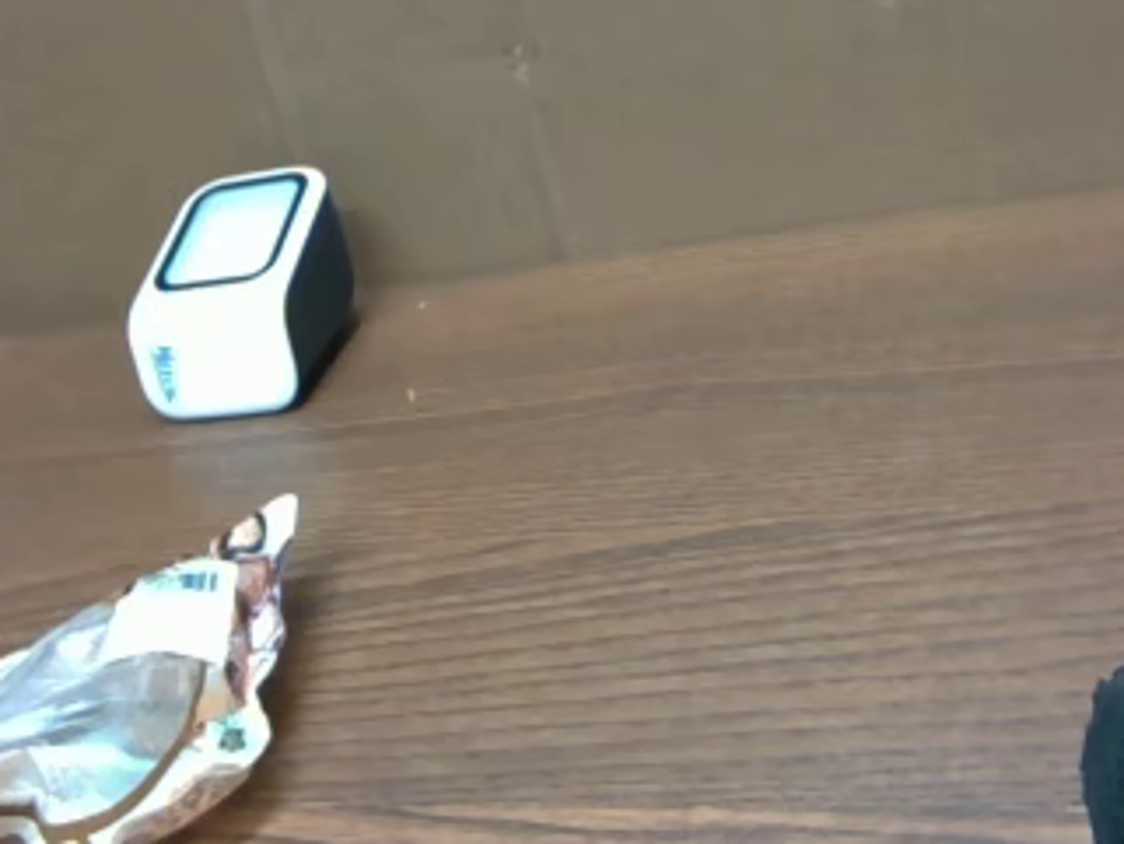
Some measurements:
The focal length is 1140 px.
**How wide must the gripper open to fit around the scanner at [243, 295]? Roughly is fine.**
12 centimeters

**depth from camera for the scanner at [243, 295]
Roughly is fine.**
56 centimeters

